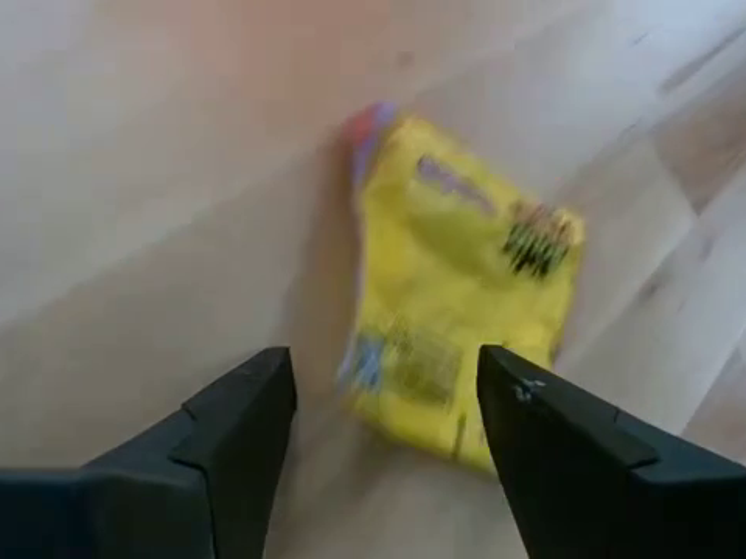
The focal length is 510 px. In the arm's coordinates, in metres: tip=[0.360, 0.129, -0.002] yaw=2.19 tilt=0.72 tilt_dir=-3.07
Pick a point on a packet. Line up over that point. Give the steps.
Packet: at (460, 323)
Going straight down, the gripper lands at: (386, 372)
Offset right in the image ≈ 0.022 m
Offset up in the image ≈ 0.012 m
Image right, in the arm's axes = (cos(yaw), sin(yaw)) = (cos(2.19), sin(2.19)) = (-0.580, 0.814)
Image up, in the arm's axes = (-sin(yaw), cos(yaw)) = (-0.814, -0.580)
Move = offset right × image right + offset up × image up = 0.022 × (-0.580, 0.814) + 0.012 × (-0.814, -0.580) = (-0.023, 0.011) m
Goal = tip + move = (0.360, 0.129) + (-0.023, 0.011) = (0.337, 0.140) m
Length of the move = √((-0.023)² + 0.011²) = 0.025 m
Lined up before the move (within 0.02 m)? 0.025 ≥ 0.02, so no
